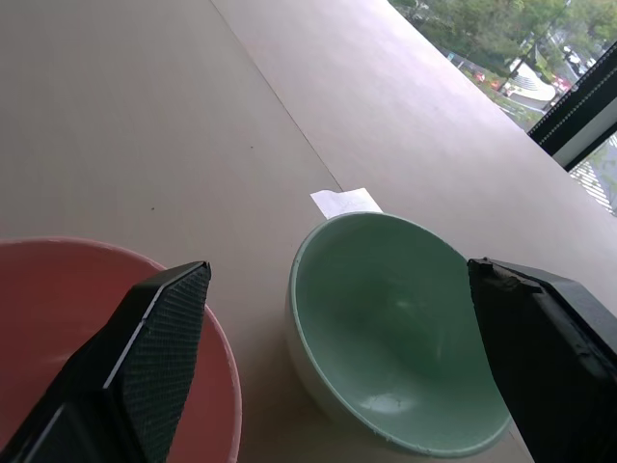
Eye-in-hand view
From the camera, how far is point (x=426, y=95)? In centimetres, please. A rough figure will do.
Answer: roughly 53 centimetres
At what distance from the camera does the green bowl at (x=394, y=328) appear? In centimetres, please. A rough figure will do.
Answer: roughly 24 centimetres
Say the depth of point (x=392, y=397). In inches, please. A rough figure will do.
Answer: roughly 8 inches
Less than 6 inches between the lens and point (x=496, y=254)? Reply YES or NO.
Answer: NO
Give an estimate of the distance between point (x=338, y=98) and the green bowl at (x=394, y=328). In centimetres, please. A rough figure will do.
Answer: roughly 28 centimetres
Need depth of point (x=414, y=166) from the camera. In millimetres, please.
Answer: roughly 400 millimetres
